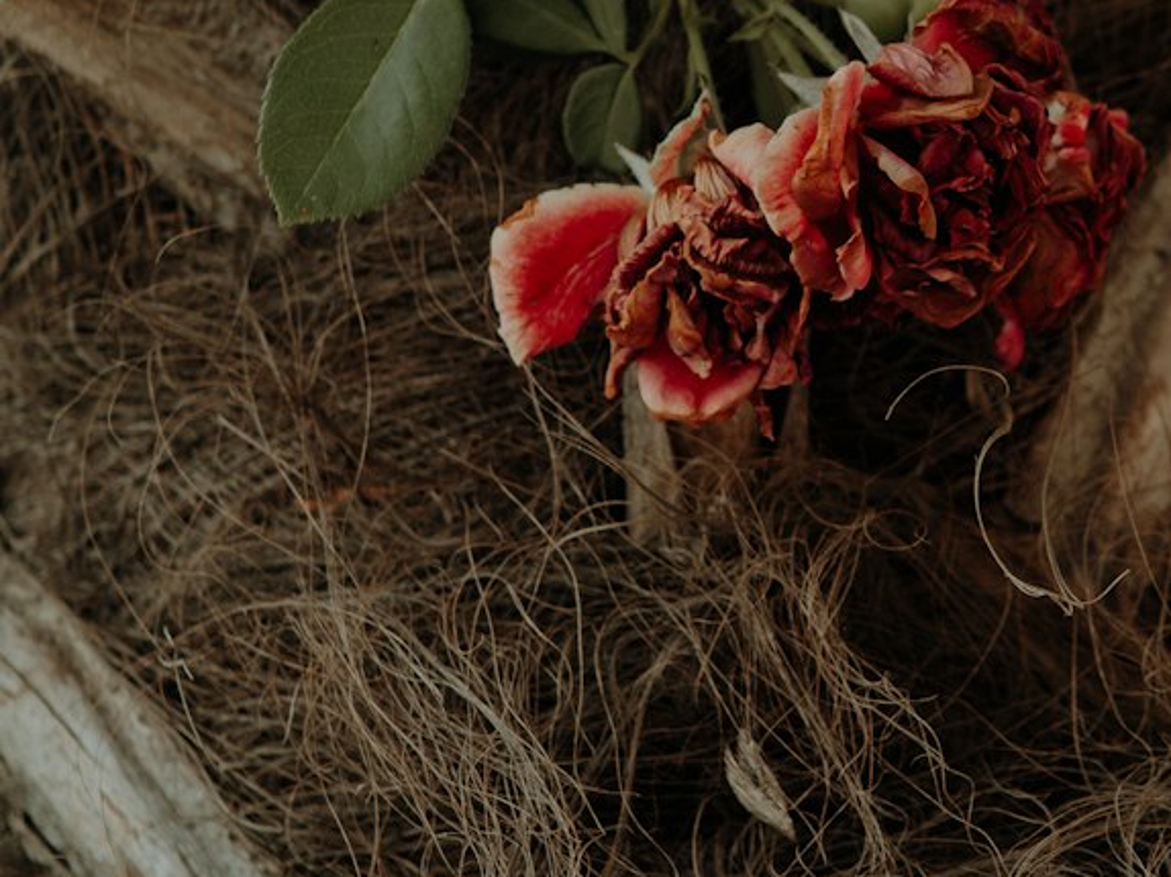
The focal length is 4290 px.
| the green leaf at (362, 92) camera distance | 85.4cm |
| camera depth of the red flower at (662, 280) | 82.0cm |
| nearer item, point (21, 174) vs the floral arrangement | the floral arrangement |
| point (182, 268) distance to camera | 92.9cm |
